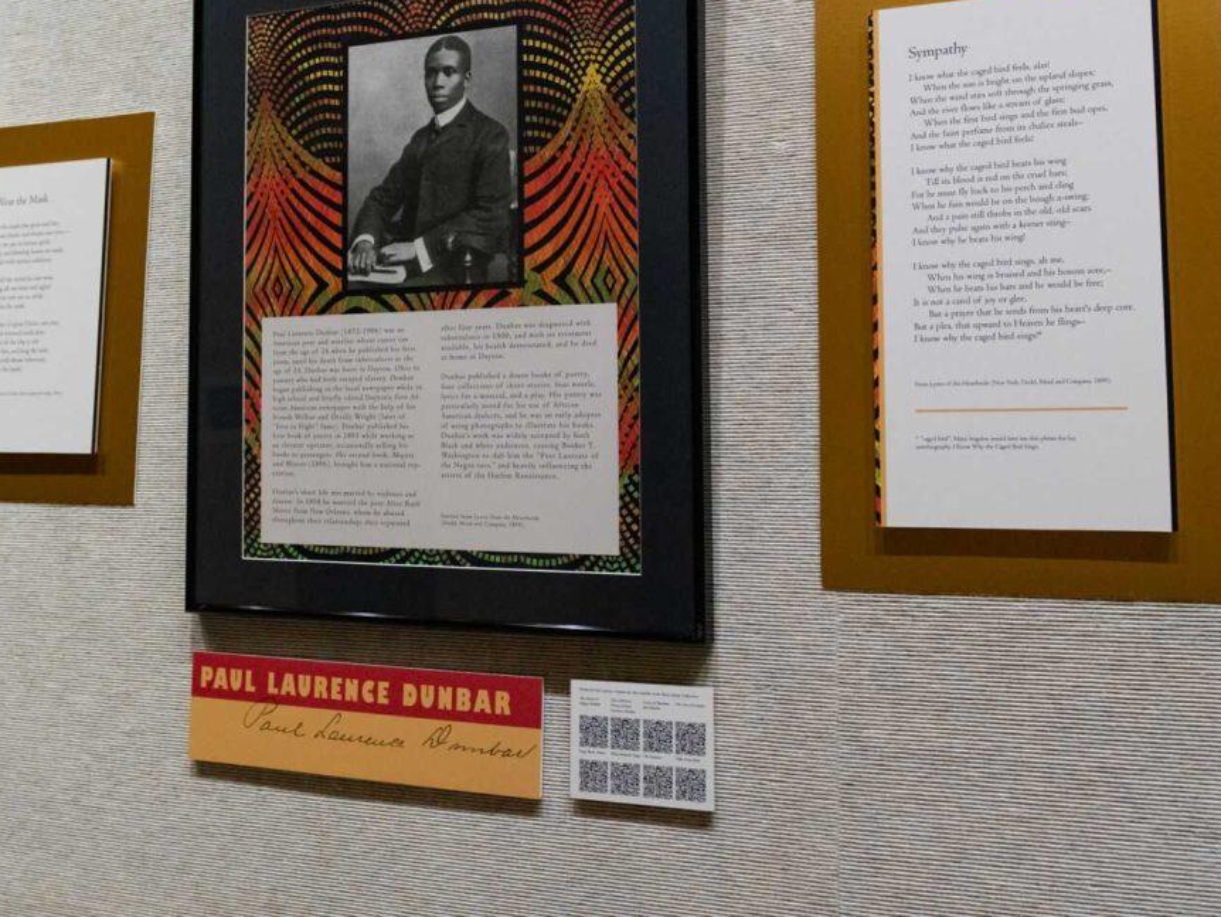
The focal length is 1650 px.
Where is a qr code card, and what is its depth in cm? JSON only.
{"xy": [645, 744], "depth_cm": 160.6}
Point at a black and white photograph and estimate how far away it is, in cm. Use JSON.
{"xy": [435, 160], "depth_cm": 172.0}
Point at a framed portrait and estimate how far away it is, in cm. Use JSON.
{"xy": [452, 278], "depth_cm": 170.4}
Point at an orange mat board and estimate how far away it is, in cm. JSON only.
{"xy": [1189, 285], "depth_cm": 146.6}
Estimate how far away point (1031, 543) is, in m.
1.490
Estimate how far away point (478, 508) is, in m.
1.678
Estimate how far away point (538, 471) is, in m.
1.652
